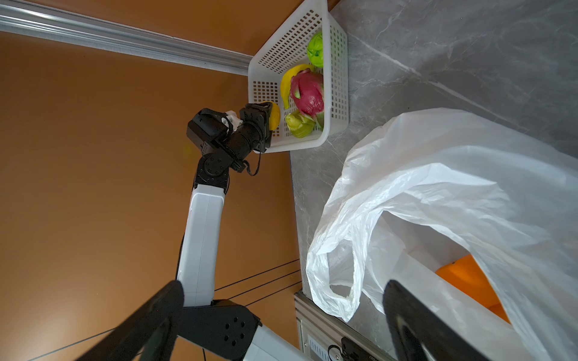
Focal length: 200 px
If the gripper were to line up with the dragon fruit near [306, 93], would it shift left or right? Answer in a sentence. I'd say right.
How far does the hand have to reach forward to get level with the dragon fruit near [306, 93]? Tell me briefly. Looks like 16.2 in.
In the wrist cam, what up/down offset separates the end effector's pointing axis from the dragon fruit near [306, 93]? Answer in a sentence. Shift 1.5 in up to line up.
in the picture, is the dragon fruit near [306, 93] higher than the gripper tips Yes.
